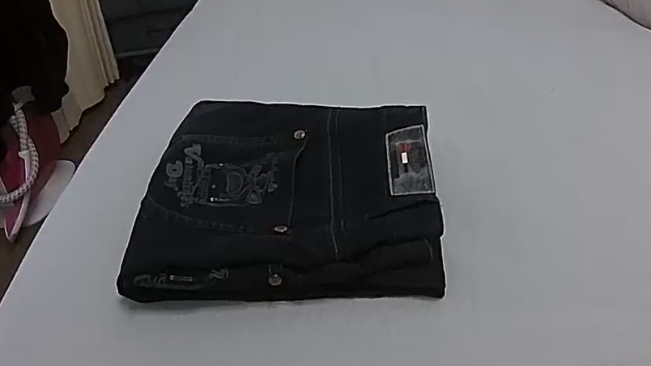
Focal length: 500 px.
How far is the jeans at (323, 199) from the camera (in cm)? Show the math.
Physical size: about 23.4 cm
Edge pixels: (142, 202), (436, 198)
Size in the image = sqrt((436 - 142)^2 + (202 - 198)^2) = 294 px
Depth = focal length * physical size / size in the image = 500 * 23.4 / 294 = 39.8 cm
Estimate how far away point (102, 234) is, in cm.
41.7
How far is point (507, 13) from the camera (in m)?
0.767
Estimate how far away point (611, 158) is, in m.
0.454
